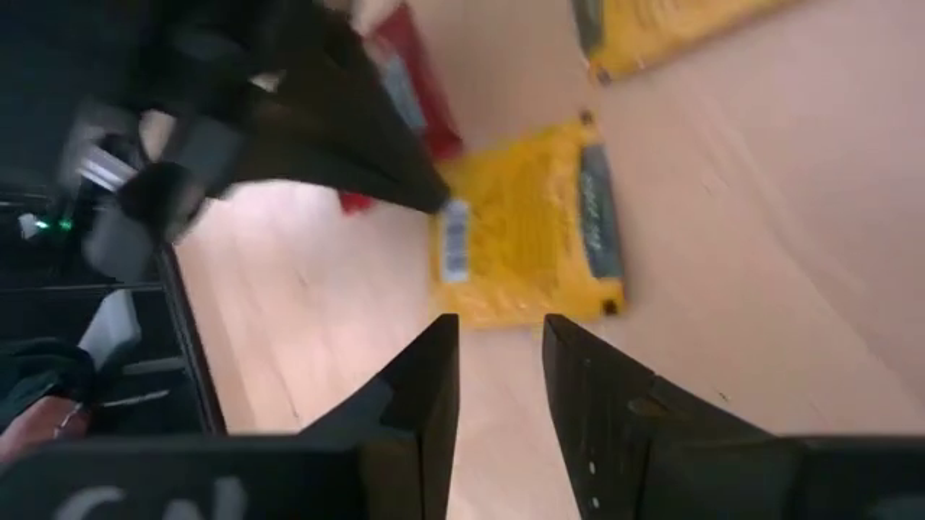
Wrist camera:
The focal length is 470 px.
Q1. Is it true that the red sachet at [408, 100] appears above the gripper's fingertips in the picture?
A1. Yes

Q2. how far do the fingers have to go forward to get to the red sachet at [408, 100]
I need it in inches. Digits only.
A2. 4.1

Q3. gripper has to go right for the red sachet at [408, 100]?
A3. No

